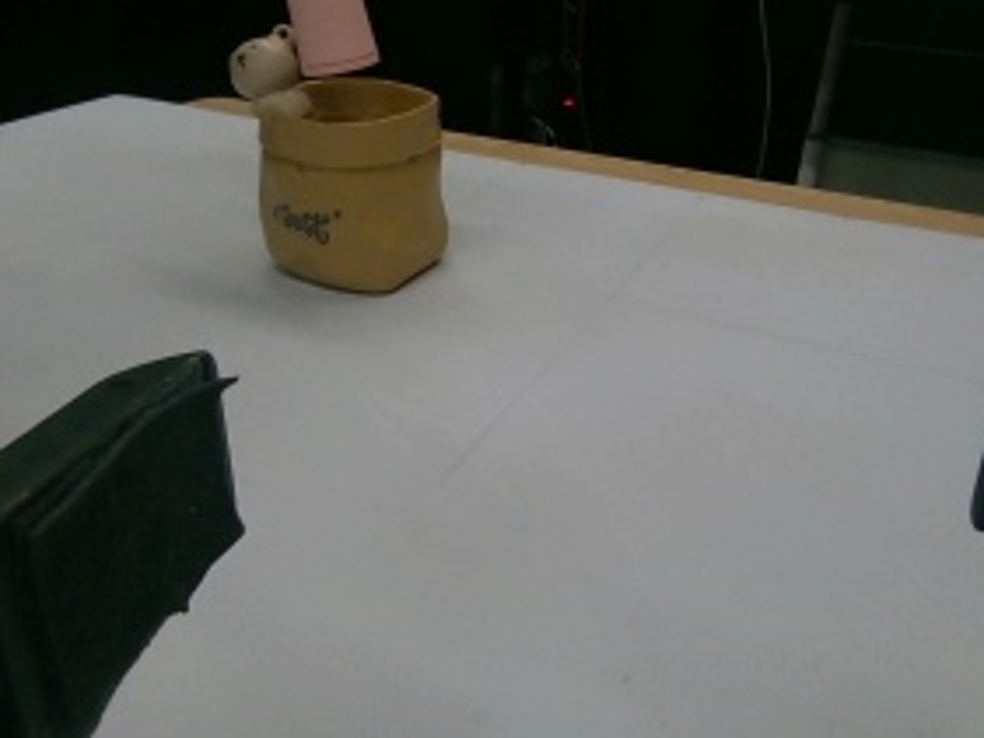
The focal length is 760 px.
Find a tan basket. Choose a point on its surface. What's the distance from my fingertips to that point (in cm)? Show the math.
Where the fingertips would meet: pixel (598, 401), depth ≈ 11.2 cm
Tan basket: pixel (351, 159), depth ≈ 30.2 cm
Forward = object depth - fingertip depth = 30.2 - 11.2 = 19.0 cm
Right of the fingertips ≈ -8.3 cm
Down from the fingertips ≈ -8.5 cm
Distance = √(forward² + right² + down²) = √(19.0² + (-8.3)² + (-8.5)²) = 22.4 cm
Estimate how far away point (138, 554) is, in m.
0.07
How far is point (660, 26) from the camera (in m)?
1.75
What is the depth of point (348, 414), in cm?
26.2
